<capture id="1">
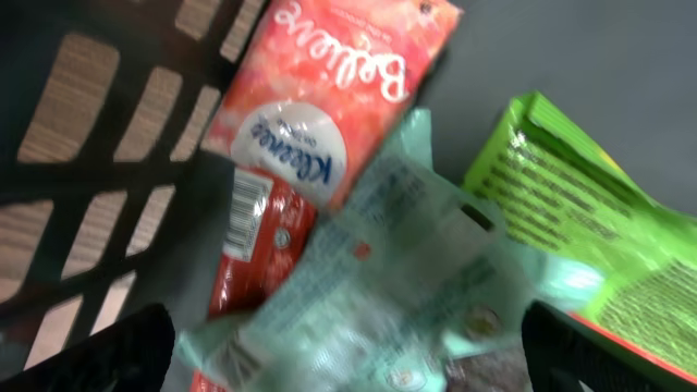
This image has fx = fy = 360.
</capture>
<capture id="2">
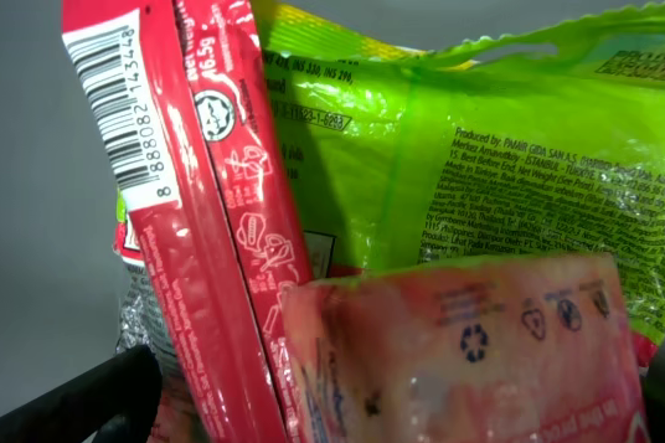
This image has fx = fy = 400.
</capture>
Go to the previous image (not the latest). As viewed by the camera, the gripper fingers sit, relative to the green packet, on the left.
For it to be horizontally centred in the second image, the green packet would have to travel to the left.
